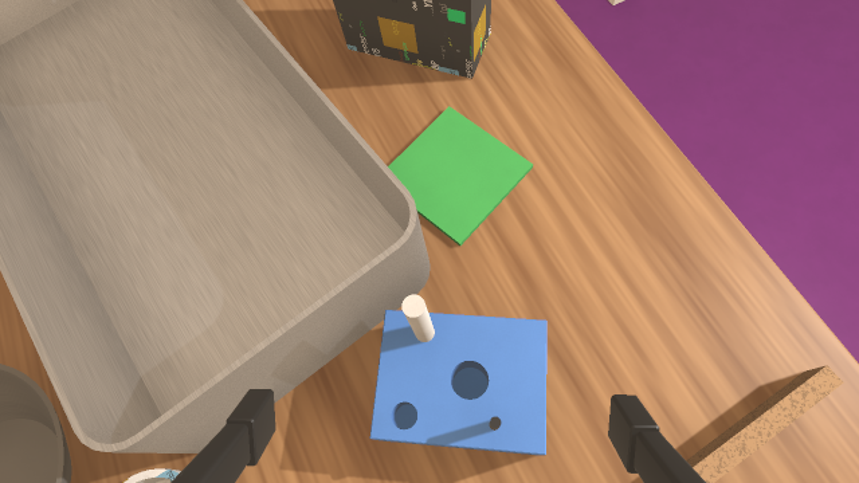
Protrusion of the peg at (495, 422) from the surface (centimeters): 1.9 centimeters
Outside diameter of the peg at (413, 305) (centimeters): 1.0 centimeters
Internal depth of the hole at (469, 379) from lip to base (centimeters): 2.2 centimeters
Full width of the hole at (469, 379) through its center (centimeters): 1.8 centimeters
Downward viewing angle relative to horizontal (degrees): 68°
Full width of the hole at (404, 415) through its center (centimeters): 1.3 centimeters
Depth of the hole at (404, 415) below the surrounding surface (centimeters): 1.2 centimeters
